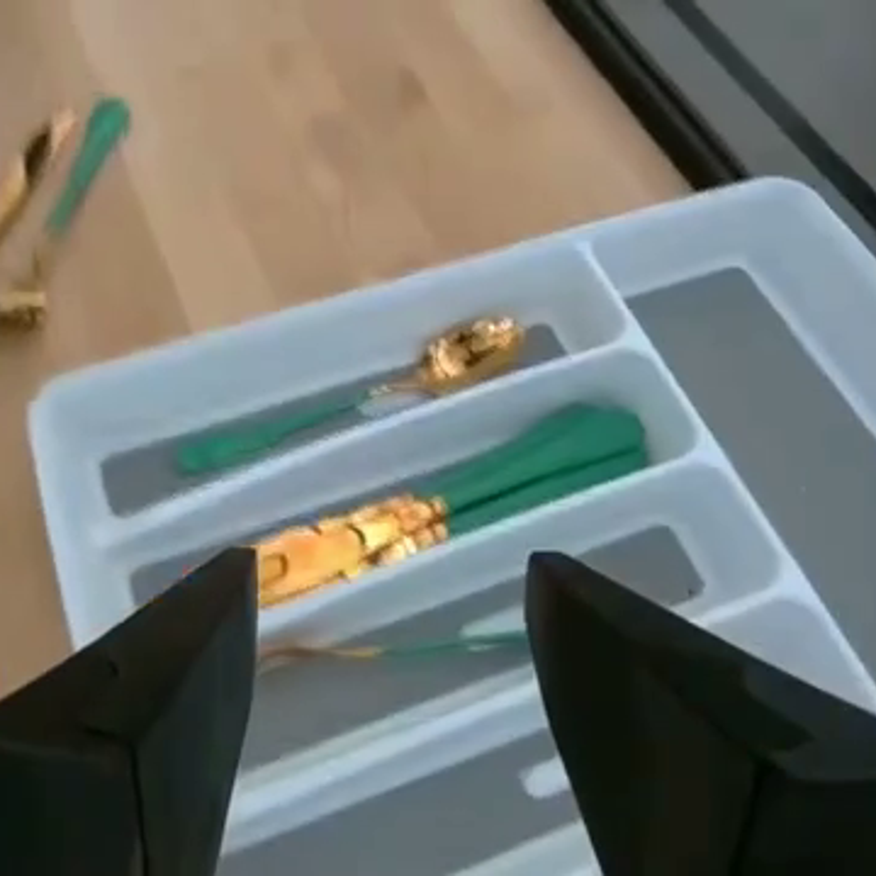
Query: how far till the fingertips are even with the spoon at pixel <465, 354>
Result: I'd say 265 mm.
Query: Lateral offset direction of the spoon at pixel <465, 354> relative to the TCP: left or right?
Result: It's right for the spoon at pixel <465, 354>.
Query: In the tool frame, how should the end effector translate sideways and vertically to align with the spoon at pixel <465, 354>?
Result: Go 55 mm to the right and 36 mm down.
